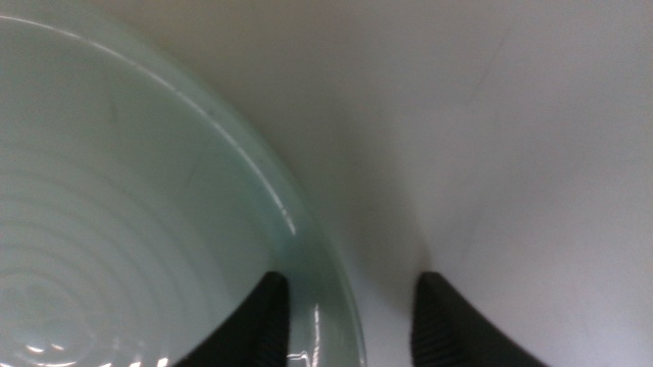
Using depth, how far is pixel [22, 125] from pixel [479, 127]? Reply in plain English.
I'd say 10.8 centimetres.
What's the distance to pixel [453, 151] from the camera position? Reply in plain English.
10.6 centimetres from the camera.
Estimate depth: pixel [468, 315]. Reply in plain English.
I'd estimate 9.3 centimetres.
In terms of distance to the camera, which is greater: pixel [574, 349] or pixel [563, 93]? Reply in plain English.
Pixel [574, 349] is the more distant one.
